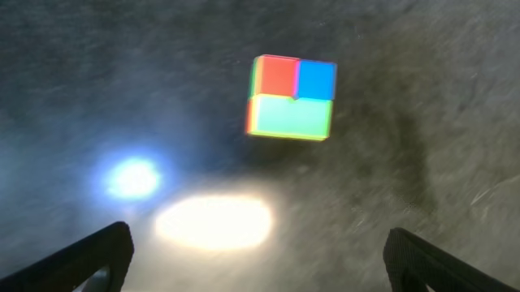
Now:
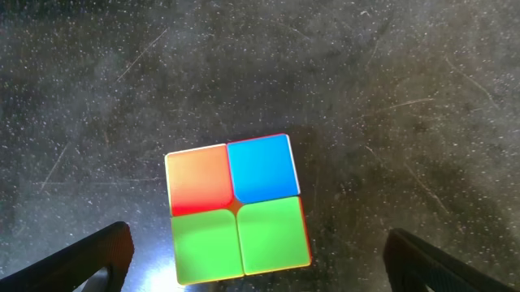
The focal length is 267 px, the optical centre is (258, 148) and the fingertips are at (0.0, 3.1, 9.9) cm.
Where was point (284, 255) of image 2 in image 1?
[312, 129]
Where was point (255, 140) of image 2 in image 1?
[316, 62]
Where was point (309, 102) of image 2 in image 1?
[340, 48]
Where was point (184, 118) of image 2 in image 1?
[250, 32]
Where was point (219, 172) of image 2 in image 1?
[290, 75]
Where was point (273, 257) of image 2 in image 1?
[306, 128]
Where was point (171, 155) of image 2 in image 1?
[264, 55]
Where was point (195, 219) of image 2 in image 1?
[271, 97]
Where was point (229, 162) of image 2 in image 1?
[298, 71]
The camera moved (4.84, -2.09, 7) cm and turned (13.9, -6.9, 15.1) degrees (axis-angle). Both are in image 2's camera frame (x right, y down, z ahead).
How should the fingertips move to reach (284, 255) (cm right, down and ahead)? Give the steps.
Same point in image 1: (312, 129)
Lens distortion: small
Without the rotation = (312, 129) rotated by (-13.9, 6.9, -15.1) degrees = (348, 176)
Parallax in y = 176 - 255 = -79 px
Pixels from centre = 176 - 148 = 28 px
Depth = (focal length * move down - pixels from centre * move ahead) / parallax = (267 * (-2.09) - 28 * 7) / (-79) = (-558.03 - 196) / (-79) = -754.03 / (-79) = 9.5 cm
Right of the camera = (x - centre x) * depth / focal length = (284 - 258) * 9.5 / 267 = 0.9 cm
Down from the camera = (y - centre y) * depth / focal length = (255 - 148) * 9.5 / 267 = 3.8 cm
From the fingertips = (right, down, depth) - fingertips = (0.9, 3.8, 9.5) - (0.0, 3.1, 9.9) = (0.9, 0.7, -0.4) cm
Would closing now pinch that exact spot? yes
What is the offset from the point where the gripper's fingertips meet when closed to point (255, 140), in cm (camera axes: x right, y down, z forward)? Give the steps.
Same point in image 1: (316, 62)
Lens distortion: small
Without the rotation = (316, 62) rotated by (-13.9, 6.9, -15.1) degrees = (331, 112)
Parallax in x = 331 - 255 = 76 px
Pixels from centre = 331 - 258 = 73 px
Depth = (focal length * move right - pixels from centre * move ahead) / parallax = (267 * 4.84 - 73 * 7) / 76 = (1292.28 - 511) / 76 = 781.28 / 76 = 10.3 cm
Right of the camera = (x - centre x) * depth / focal length = (255 - 258) * 10.3 / 267 = -0.1 cm
Down from the camera = (y - centre y) * depth / focal length = (140 - 148) * 10.3 / 267 = -0.3 cm
From the fingertips = (right, down, depth) - fingertips = (-0.1, -0.3, 10.3) - (0.0, 3.1, 9.9) = (-0.1, -3.4, 0.4) cm
Would closing now pinch that exact spot? no
